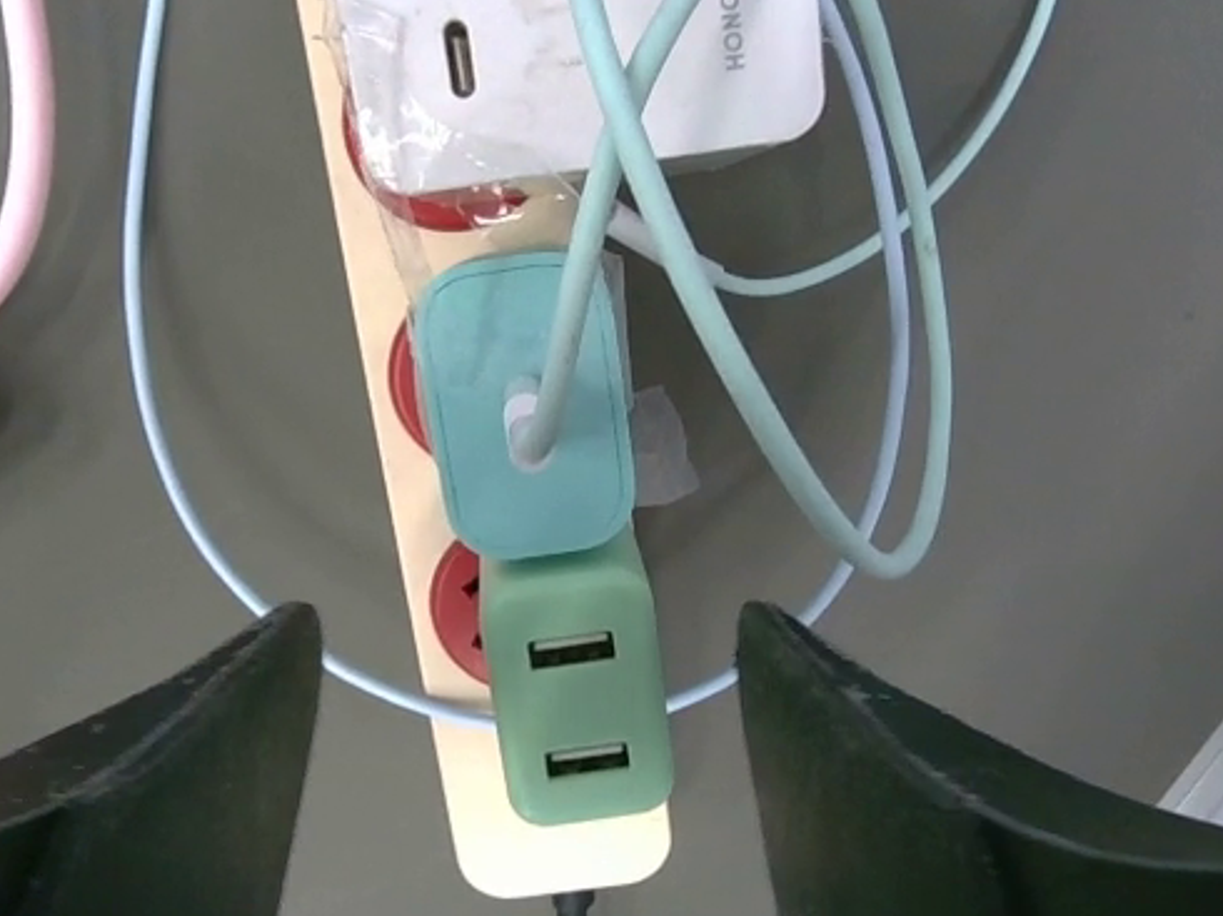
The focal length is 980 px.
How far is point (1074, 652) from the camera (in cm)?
22.6
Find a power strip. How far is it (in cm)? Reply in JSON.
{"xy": [510, 857], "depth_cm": 20.7}
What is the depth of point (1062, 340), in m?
0.21
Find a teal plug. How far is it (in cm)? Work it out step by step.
Position in the image: (565, 620)
Opposite edges: (558, 558), (599, 817)
Apparent size = sqrt((599 - 558)^2 + (817 - 558)^2) = 262 px
True size: about 4.1 cm
Distance from the camera = focal length * true size / apparent size = 980 * 4.1 / 262 = 15.3 cm
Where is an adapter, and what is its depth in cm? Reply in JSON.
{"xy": [460, 46], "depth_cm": 11.4}
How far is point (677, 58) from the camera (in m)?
0.11
